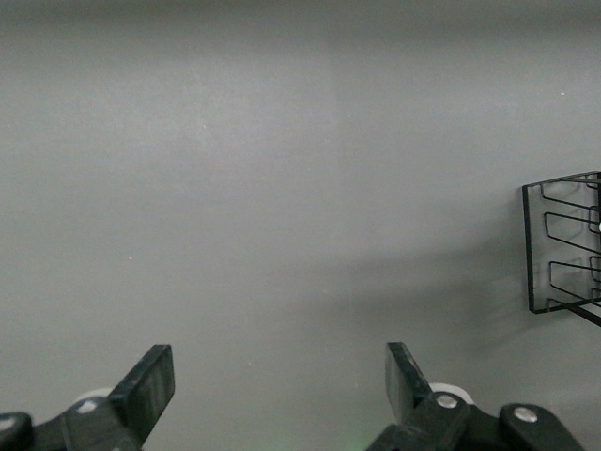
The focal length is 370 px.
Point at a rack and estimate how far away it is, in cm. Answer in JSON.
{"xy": [562, 210], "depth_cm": 61.2}
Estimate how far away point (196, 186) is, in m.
0.590
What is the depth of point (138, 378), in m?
0.122
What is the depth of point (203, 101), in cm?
56.9
